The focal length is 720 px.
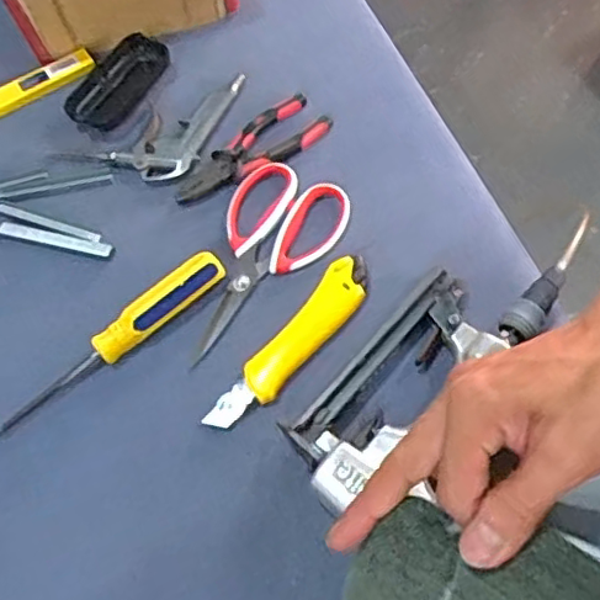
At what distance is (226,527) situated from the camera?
51.8 cm

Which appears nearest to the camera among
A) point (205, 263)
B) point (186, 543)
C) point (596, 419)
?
point (596, 419)

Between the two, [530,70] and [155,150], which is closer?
[155,150]

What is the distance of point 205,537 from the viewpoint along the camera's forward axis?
1.697 ft

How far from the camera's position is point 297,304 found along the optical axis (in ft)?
1.92

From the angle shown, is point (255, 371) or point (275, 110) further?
point (275, 110)

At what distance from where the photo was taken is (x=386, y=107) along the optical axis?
2.228 feet

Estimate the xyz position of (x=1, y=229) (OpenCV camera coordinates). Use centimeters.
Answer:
(-25.6, -6.2, 63.8)

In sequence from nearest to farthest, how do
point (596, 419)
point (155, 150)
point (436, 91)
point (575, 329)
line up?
point (596, 419) < point (575, 329) < point (155, 150) < point (436, 91)

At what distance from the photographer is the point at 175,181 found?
0.64 m

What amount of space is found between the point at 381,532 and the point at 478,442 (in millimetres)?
69

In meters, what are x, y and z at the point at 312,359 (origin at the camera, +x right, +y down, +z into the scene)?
(0.011, 0.044, 0.559)

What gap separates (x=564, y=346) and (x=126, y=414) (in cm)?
34.5

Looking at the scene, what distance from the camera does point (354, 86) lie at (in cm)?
68.5

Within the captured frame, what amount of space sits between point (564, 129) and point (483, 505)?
4.728ft

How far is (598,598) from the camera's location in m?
0.30

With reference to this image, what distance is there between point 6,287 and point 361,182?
0.31m

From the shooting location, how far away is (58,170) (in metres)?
0.67

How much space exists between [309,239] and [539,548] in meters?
0.34

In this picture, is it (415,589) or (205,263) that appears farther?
(205,263)

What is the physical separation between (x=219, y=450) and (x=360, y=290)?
0.527ft

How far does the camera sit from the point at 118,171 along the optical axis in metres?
0.66

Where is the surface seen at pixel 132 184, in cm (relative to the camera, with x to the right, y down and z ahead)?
(-14.9, -10.5, 64.8)
